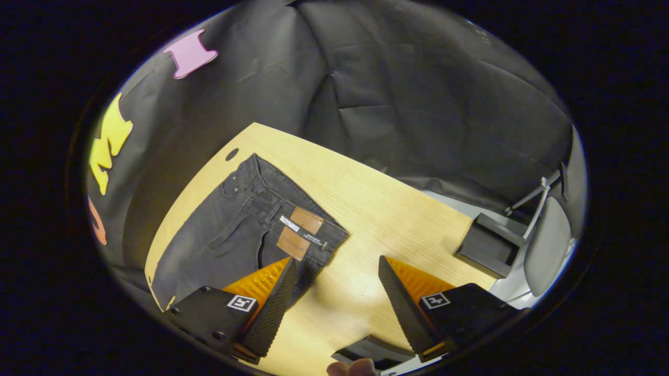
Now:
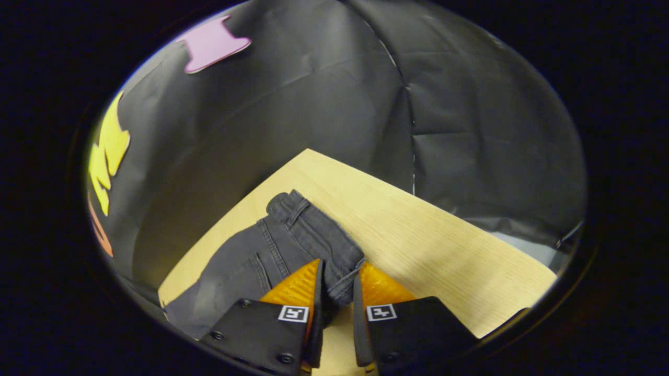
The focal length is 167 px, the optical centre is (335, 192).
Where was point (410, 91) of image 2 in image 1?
[334, 77]
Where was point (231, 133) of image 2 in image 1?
[205, 116]
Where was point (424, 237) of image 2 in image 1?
[288, 150]
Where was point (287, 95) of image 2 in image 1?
[241, 88]
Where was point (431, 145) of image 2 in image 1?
[354, 115]
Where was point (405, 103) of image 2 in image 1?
[331, 85]
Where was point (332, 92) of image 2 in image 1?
[271, 83]
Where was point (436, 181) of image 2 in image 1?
[361, 144]
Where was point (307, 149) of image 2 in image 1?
[254, 123]
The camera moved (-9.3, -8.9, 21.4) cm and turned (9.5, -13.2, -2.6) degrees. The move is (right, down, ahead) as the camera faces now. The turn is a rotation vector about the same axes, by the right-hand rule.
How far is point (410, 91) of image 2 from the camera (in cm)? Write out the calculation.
In image 1: (334, 77)
Lens distortion: too large to triangulate
Depth by eye: about 42.4 cm
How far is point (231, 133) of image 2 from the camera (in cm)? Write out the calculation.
In image 1: (205, 116)
Lens distortion: too large to triangulate
Depth by eye: about 31.2 cm
